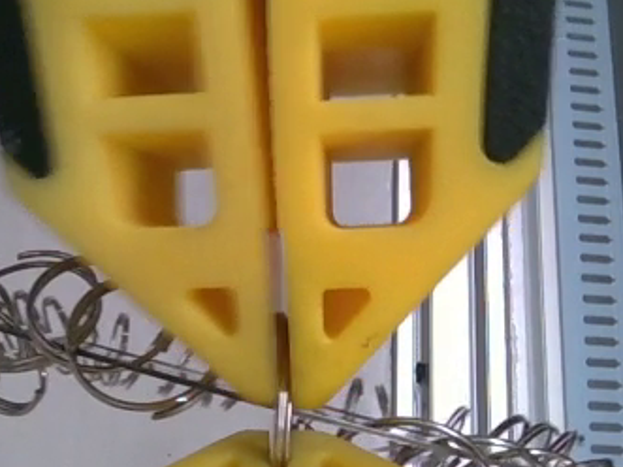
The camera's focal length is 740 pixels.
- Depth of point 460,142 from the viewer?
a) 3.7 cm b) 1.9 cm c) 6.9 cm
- c
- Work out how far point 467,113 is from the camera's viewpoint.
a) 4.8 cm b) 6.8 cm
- b
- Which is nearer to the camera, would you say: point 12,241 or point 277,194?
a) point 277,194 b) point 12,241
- a
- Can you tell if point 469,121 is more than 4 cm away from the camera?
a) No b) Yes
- b
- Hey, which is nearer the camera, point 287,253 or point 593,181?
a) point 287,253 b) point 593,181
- a
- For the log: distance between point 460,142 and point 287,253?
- 2.0 cm
